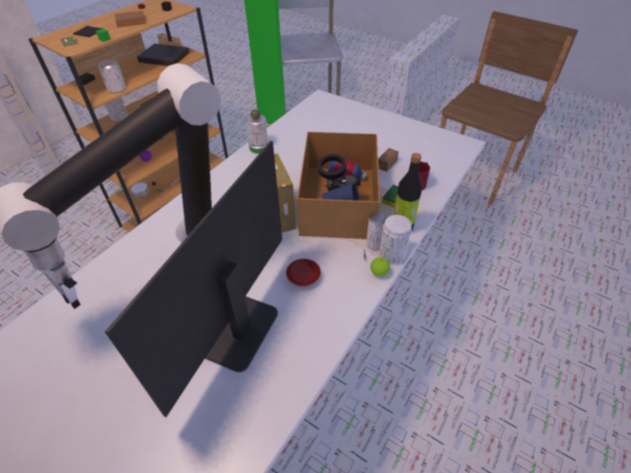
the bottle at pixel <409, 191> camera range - 4.4 feet
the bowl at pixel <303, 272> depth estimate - 4.5 feet
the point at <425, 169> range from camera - 5.3 feet
